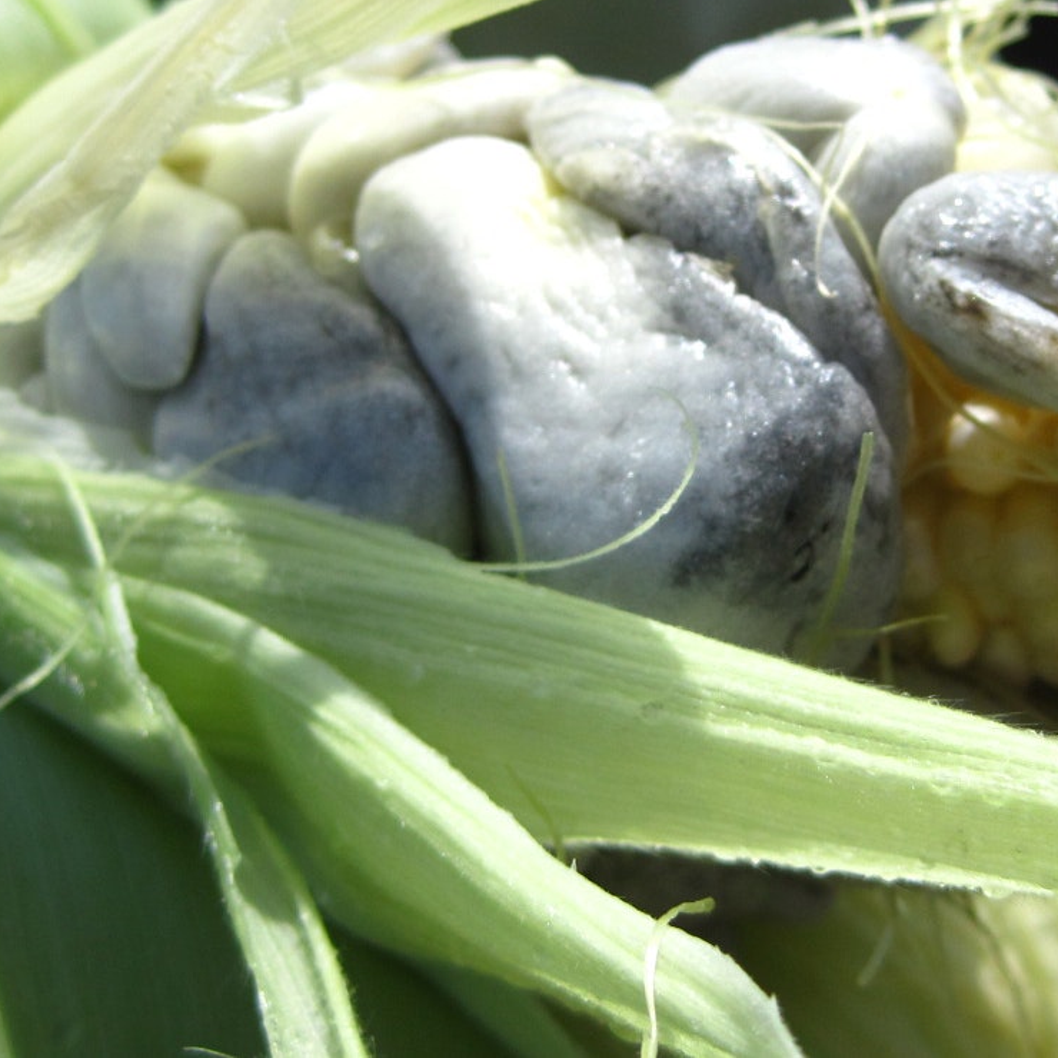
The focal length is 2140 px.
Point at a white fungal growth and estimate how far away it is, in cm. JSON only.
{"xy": [629, 403], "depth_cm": 16.5}
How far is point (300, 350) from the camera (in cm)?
17.2
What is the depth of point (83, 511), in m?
0.17
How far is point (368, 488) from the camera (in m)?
0.17
